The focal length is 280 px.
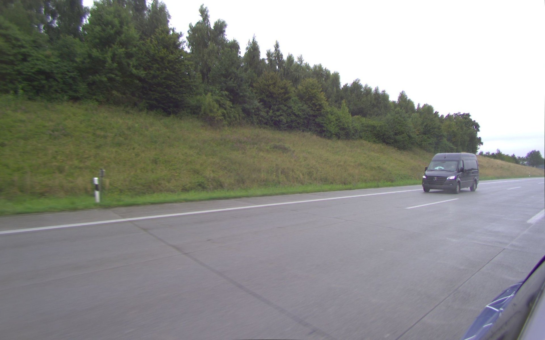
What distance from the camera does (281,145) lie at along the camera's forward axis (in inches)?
1083

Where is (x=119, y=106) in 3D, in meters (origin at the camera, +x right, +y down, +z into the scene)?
(-12.71, -4.99, 23.99)

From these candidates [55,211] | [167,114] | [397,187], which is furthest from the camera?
[167,114]

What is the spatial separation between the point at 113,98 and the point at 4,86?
6.63 meters

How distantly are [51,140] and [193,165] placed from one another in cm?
775

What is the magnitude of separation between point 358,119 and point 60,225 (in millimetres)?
49474

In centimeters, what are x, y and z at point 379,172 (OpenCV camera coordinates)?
(1212, 57, 3095)

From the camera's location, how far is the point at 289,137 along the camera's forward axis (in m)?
32.6

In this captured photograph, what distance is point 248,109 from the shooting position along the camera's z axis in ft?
106

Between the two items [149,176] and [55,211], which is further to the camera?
[149,176]

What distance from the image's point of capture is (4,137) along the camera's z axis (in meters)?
14.2

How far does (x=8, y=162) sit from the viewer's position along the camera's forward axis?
12.4 metres

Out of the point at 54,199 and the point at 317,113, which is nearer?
the point at 54,199

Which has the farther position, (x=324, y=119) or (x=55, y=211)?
(x=324, y=119)

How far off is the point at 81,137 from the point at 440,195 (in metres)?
20.9

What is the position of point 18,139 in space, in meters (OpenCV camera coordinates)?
(-12.83, -1.35, 14.40)

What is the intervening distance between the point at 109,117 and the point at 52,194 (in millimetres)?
9596

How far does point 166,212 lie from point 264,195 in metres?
6.46

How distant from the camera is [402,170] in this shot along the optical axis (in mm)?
34639

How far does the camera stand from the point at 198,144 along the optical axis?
2177 cm

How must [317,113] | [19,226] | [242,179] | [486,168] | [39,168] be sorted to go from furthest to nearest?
[486,168] > [317,113] > [242,179] > [39,168] > [19,226]

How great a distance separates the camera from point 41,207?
29.6 ft

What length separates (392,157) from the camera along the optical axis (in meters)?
40.8
